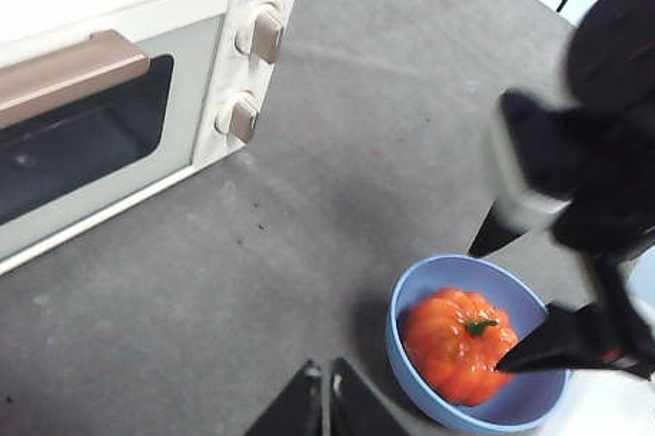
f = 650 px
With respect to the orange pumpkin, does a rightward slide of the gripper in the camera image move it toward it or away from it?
toward it
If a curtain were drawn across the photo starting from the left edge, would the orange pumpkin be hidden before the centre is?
no
